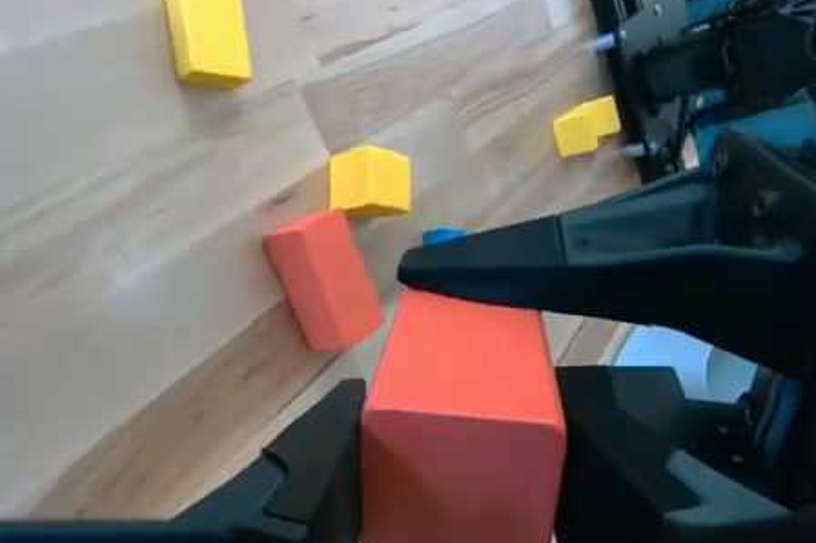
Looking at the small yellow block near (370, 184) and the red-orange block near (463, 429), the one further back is the small yellow block.
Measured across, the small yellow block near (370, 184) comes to 4 centimetres.
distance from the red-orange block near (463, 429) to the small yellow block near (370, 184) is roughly 22 centimetres
